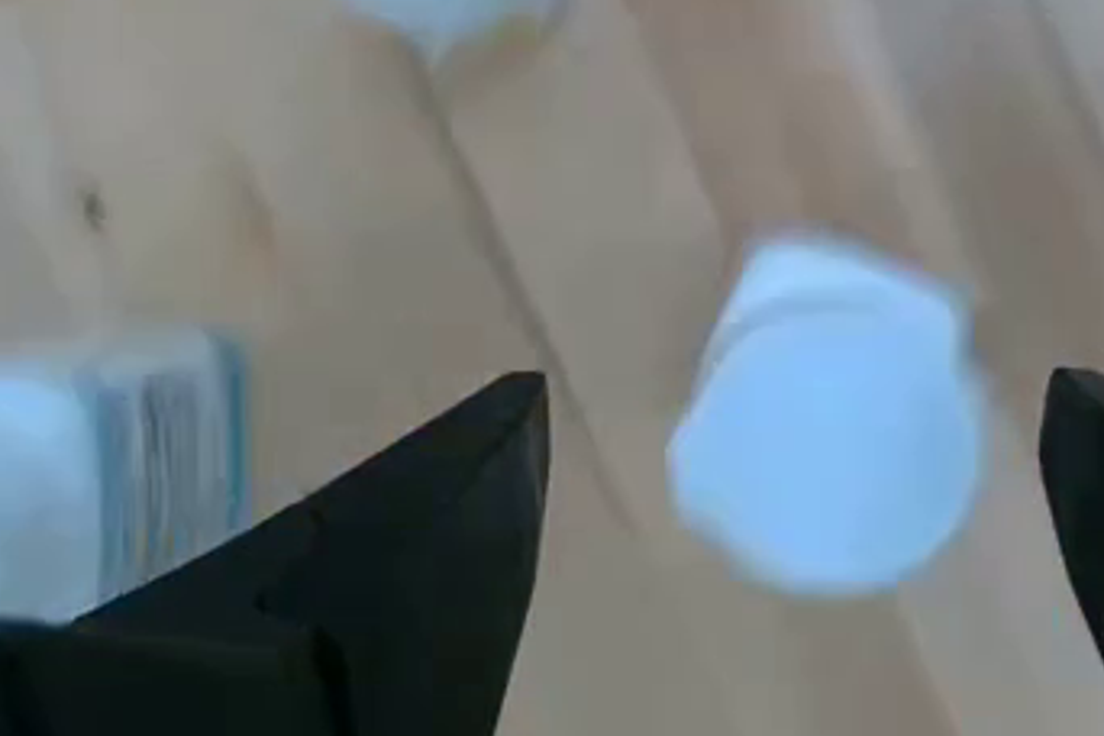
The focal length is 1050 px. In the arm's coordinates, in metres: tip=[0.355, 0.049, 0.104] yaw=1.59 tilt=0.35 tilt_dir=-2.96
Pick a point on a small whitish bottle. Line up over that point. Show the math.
Small whitish bottle: at (828, 453)
Spot straight below the gripper: (796, 377)
Gap right in the image ~ 0.004 m
Gap up in the image ~ -0.010 m
Image right, in the arm's axes = (cos(yaw), sin(yaw)) = (cos(1.59), sin(1.59)) = (-0.019, 1.000)
Image up, in the arm's axes = (-sin(yaw), cos(yaw)) = (-1.000, -0.019)
Move = gap right * image right + gap up * image up = 0.004 * (-0.019, 1.000) + (-0.010) * (-1.000, -0.019) = (0.010, 0.004) m
New position = tip + move = (0.355, 0.049) + (0.010, 0.004) = (0.365, 0.053) m
Distance to move = sqrt(0.010**2 + 0.004**2) = 0.011 m
Lined up before moving (within 0.02 m)? 0.011 < 0.02, so yes
